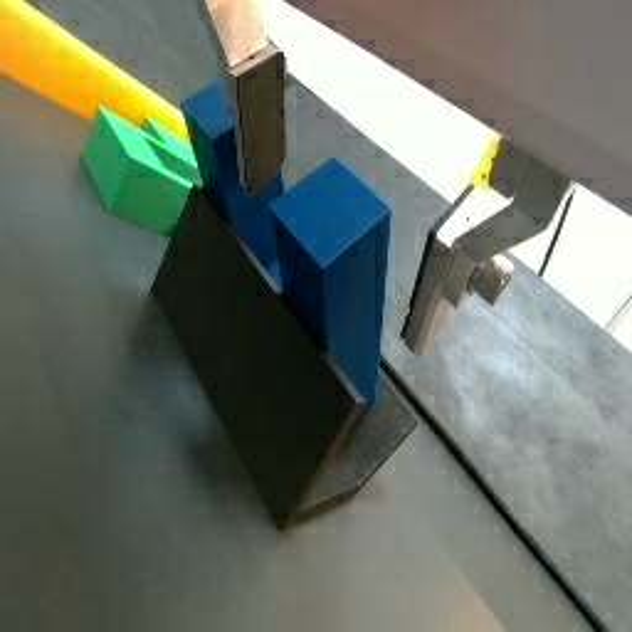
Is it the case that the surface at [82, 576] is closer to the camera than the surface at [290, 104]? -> Yes.
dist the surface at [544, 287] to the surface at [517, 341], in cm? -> 7.2 cm.
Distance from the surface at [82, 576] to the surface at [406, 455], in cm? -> 21.6 cm.
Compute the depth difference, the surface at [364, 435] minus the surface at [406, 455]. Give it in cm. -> -7.0 cm.
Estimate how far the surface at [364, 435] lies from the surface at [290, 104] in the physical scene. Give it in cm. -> 50.5 cm.
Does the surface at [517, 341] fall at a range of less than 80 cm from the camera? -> Yes.
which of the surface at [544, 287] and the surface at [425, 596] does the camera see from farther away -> The surface at [544, 287].
